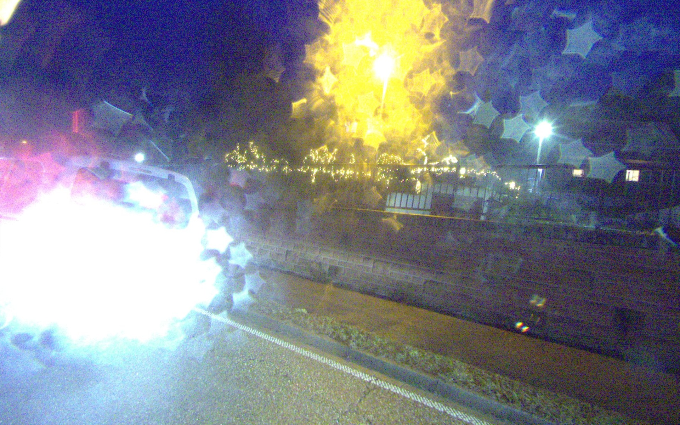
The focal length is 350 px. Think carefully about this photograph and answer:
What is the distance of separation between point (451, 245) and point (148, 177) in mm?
5048

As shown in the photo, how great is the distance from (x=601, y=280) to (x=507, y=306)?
139 centimetres

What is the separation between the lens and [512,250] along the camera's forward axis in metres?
6.00

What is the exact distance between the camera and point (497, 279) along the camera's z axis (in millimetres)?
6029

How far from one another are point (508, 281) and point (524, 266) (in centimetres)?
36

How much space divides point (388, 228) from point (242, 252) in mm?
4274

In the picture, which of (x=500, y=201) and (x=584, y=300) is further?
(x=500, y=201)

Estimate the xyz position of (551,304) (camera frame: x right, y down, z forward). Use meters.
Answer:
(3.37, 1.27, 5.60)

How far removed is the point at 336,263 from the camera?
7.80 meters

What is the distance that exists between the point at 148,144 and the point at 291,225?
4960 millimetres

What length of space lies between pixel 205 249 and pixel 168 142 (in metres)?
1.33

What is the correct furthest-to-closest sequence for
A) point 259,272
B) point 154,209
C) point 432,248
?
point 259,272 → point 432,248 → point 154,209

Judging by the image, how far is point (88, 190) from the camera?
134 inches

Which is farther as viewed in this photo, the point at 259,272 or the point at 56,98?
the point at 259,272

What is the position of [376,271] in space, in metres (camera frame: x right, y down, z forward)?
(0.72, 0.99, 7.28)

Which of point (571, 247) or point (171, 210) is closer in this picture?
point (171, 210)

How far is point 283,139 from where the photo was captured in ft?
72.0

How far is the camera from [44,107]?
3.12 m

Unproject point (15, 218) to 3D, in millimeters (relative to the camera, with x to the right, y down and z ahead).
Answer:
(-3137, -35, 3367)

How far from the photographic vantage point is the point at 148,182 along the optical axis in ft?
12.9

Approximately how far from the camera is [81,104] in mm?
3203

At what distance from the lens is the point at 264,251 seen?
29.7 ft

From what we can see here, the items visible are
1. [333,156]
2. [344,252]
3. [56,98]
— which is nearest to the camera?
[56,98]
